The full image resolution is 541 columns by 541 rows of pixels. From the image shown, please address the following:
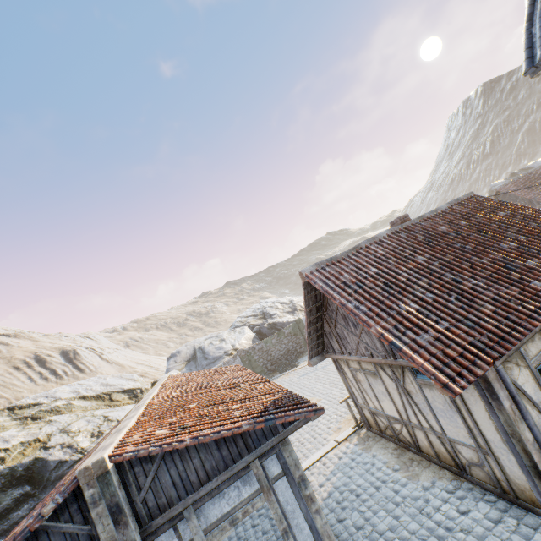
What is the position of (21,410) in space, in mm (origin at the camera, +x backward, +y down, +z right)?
(-16578, 8574, -15257)

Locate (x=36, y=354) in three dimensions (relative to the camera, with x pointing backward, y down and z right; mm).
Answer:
(-41219, 12816, -35616)

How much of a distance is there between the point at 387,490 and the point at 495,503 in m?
2.35

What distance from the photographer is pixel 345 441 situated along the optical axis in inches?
385

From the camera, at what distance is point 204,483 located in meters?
5.09

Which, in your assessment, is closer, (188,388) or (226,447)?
(226,447)

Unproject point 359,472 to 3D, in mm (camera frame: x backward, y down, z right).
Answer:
(-8047, 5997, 2653)

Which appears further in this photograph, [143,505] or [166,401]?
[166,401]

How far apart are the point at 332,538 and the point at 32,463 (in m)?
15.2

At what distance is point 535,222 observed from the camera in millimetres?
8039

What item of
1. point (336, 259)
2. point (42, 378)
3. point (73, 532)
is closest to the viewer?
point (73, 532)

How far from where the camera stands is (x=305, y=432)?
11.7m

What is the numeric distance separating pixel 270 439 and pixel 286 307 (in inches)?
1217

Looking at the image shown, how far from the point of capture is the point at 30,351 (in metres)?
42.4

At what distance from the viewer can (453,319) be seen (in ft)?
18.4

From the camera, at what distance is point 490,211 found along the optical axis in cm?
893

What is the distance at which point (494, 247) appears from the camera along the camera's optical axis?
736 centimetres

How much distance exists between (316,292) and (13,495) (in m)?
16.6

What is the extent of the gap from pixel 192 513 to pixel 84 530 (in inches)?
67.6

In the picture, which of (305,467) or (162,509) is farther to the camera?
(305,467)

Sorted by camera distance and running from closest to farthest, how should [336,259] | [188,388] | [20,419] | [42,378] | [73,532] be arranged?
[73,532] → [336,259] → [188,388] → [20,419] → [42,378]

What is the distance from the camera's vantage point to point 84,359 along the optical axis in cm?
4191

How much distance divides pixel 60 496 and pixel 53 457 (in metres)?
12.5
